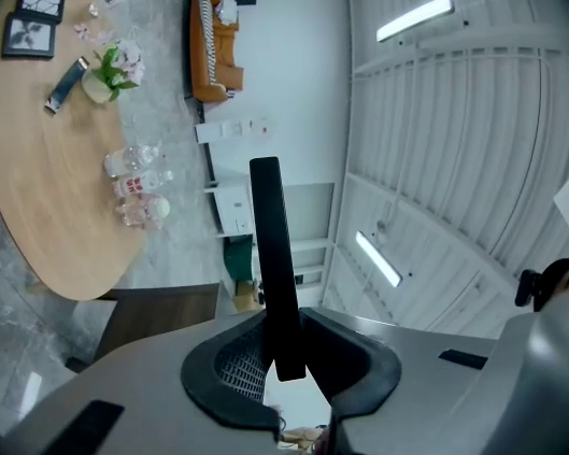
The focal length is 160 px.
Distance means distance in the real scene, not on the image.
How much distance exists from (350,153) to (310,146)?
2.601 feet

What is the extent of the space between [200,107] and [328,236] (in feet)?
12.916

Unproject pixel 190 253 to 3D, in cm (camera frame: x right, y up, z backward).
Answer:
(-115.4, -31.9, -183.5)

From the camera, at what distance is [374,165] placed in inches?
98.30

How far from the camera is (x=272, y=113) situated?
2439 millimetres

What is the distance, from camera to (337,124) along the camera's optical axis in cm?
269.4

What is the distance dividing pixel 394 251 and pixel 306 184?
2063 millimetres

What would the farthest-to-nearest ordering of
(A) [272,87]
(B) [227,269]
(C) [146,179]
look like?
(B) [227,269] > (A) [272,87] > (C) [146,179]

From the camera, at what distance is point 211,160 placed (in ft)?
8.847

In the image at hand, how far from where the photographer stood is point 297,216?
3734 mm

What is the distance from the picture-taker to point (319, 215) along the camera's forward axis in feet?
12.614

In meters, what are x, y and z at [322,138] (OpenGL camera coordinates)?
(0.710, 1.685, -2.808)

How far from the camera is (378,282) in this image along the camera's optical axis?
273.0 cm

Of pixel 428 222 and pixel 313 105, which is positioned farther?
pixel 313 105

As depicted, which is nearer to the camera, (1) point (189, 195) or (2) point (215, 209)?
(1) point (189, 195)

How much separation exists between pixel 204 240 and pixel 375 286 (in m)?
3.149

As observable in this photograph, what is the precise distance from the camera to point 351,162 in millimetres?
2996

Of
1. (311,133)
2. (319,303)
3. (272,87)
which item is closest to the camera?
(272,87)

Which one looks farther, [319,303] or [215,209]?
[319,303]

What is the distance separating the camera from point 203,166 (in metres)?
2.524

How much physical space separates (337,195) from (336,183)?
288mm

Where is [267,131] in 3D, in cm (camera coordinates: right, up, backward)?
(-27.6, 155.0, -240.3)

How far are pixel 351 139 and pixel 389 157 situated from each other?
36.81 inches
